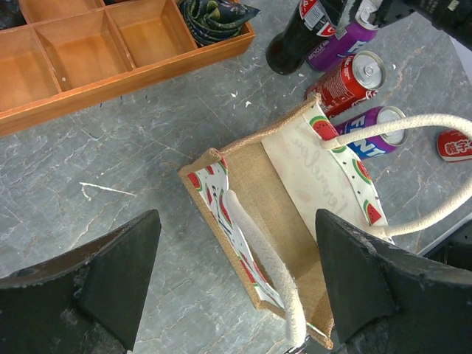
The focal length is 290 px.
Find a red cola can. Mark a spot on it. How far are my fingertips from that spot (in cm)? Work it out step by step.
Where the fingertips would meet: pixel (235, 213), depth ≈ 14.9 cm
Red cola can: pixel (355, 81), depth ≈ 36.4 cm
Forward = object depth - fingertip depth = 36.4 - 14.9 = 21.5 cm
Right of the fingertips ≈ 14.8 cm
Down from the fingertips ≈ -14.0 cm
Straight-line distance = √(forward² + right² + down²) = √(21.5² + 14.8² + (-14.0)²) = 29.6 cm
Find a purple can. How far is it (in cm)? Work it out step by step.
Position in the image: (346, 42)
Edge pixels: (316, 70), (368, 19)
Apparent size = √((368 - 316)² + (70 - 19)²) = 73 px
Actual size ≈ 11.1 cm
Distance = focal length × actual size / apparent size = 290 × 11.1 / 73 = 44.1 cm
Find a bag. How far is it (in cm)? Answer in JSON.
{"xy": [285, 173], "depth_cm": 41.3}
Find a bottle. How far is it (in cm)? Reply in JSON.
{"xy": [308, 29], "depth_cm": 35.4}
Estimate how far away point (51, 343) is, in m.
0.07
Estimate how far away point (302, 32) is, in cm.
36.4
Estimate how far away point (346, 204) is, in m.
0.34
